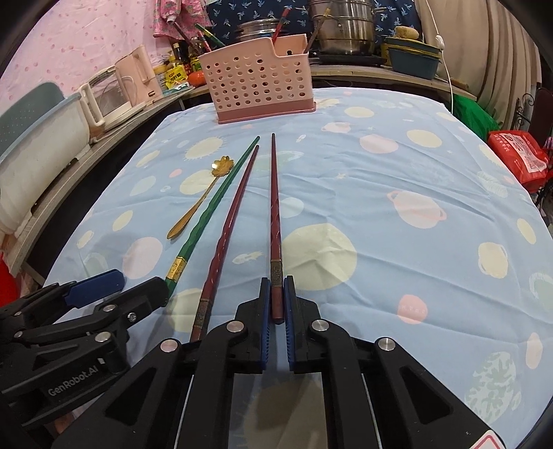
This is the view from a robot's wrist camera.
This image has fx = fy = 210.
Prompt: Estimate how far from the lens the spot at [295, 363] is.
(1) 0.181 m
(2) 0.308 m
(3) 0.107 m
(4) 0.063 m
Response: 4

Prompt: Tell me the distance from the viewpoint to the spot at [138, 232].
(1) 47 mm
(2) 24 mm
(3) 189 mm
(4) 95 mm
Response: 3

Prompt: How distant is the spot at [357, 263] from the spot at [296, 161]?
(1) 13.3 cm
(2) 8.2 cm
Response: 1

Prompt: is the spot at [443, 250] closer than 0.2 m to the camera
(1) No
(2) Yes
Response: 2

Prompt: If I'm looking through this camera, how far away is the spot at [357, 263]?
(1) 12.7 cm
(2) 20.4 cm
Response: 1

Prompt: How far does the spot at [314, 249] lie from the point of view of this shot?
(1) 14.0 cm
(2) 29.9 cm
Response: 1

